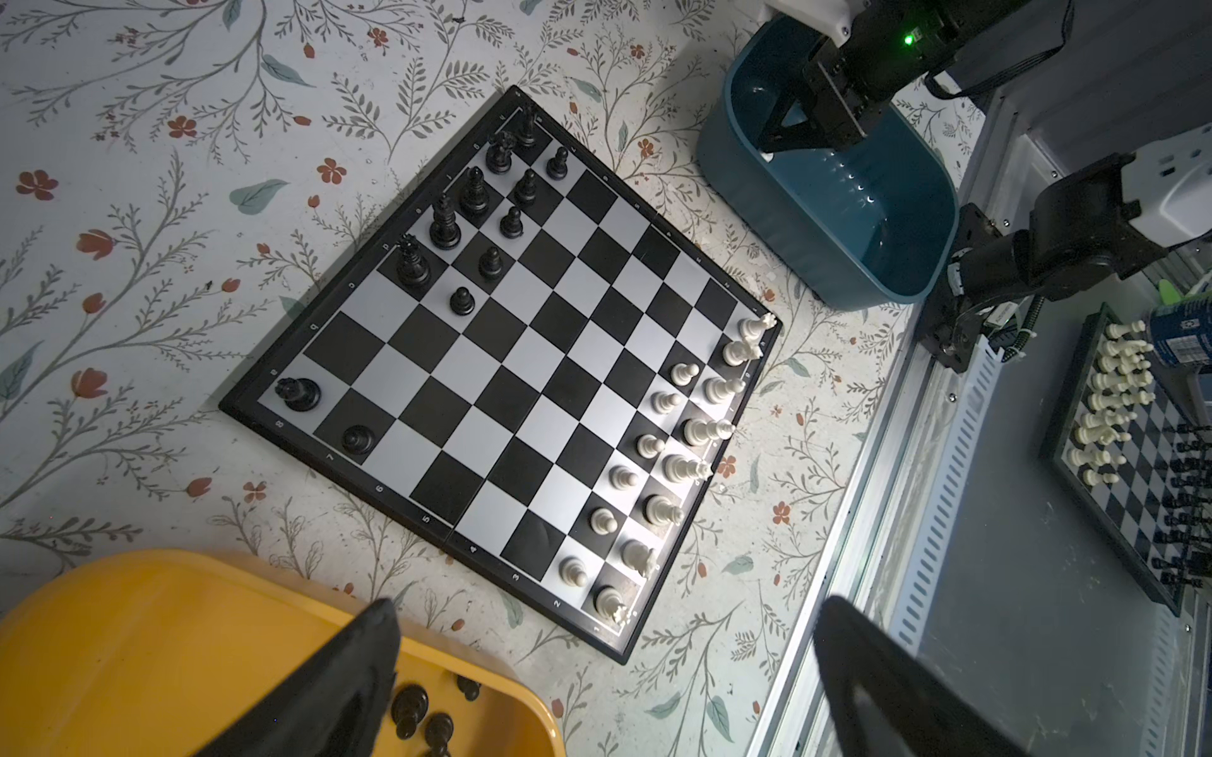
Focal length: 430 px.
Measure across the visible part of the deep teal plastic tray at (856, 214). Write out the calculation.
Physical span ≈ 17.2 cm
Edges: (764, 240), (895, 110)
Apparent span = √((895 - 764)² + (240 - 110)²) = 185 px
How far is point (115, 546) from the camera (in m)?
0.22
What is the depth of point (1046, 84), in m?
0.54
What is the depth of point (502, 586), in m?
0.27
